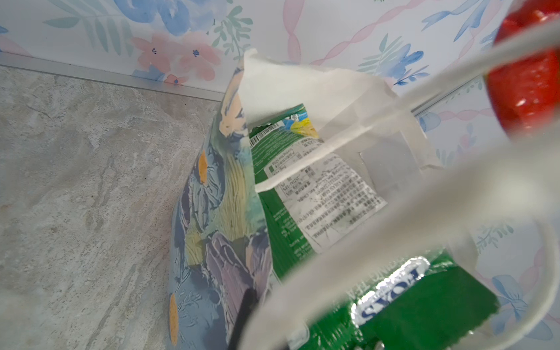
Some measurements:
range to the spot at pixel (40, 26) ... 10.7 inches
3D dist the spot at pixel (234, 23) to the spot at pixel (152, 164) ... 9.9 inches
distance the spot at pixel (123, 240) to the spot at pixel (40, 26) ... 11.5 inches
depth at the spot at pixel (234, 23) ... 14.3 inches
